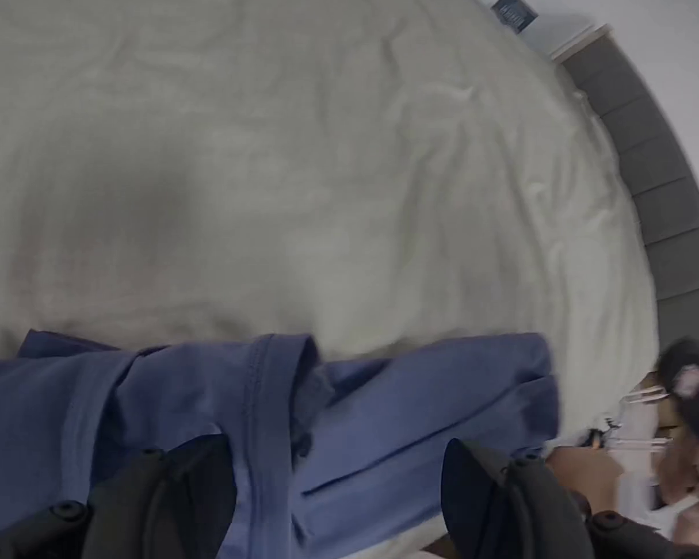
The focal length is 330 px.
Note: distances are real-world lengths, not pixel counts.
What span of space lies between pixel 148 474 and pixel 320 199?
0.608 feet

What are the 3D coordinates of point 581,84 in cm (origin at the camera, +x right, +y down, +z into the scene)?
(84.3, -73.1, 85.9)

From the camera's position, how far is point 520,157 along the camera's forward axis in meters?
0.418

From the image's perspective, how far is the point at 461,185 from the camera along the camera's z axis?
30.7 centimetres

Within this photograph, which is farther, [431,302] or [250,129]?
[431,302]

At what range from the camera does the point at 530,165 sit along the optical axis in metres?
0.431

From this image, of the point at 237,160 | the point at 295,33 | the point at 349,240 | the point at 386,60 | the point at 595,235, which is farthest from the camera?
the point at 595,235

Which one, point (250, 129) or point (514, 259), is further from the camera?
point (514, 259)

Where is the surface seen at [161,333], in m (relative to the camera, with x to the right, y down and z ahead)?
(-0.094, 0.026, 0.144)

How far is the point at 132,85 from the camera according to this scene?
6.36 inches

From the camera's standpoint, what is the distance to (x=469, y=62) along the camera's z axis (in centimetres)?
43.5

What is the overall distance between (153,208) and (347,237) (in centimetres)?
12.2

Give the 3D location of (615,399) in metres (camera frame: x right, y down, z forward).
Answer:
(0.541, 0.231, 0.483)

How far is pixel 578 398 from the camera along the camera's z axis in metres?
0.368

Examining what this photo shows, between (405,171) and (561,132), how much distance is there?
0.594 meters

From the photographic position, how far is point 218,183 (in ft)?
0.588

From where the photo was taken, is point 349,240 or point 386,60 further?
point 386,60

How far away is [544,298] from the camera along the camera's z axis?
35.3 cm

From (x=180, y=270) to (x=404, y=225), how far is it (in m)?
0.164

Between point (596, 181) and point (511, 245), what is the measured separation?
58.3 cm

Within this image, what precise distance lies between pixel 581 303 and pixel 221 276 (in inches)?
19.78

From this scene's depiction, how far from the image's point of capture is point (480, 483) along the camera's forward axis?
0.077 m

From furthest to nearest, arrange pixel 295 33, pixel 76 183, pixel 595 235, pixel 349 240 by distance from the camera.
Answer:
pixel 595 235, pixel 295 33, pixel 349 240, pixel 76 183
